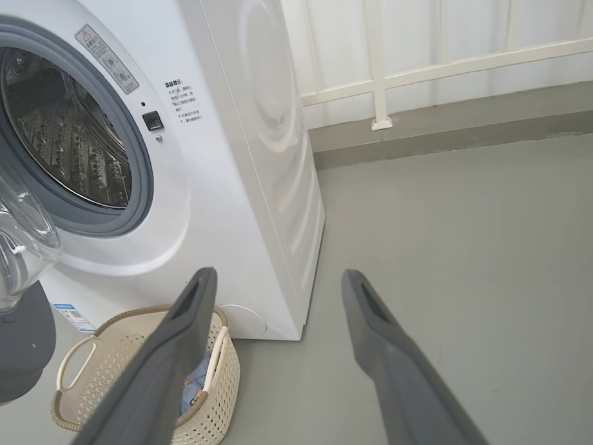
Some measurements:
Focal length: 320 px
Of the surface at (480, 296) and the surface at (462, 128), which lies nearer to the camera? the surface at (480, 296)
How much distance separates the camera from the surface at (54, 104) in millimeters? about 584 mm
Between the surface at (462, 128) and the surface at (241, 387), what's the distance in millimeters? about 942 mm
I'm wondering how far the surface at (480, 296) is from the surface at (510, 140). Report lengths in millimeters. about 631 mm
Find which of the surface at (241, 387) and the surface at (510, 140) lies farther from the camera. the surface at (510, 140)
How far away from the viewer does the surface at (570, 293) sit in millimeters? about 563 mm
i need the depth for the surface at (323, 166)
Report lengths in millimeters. about 1116 mm
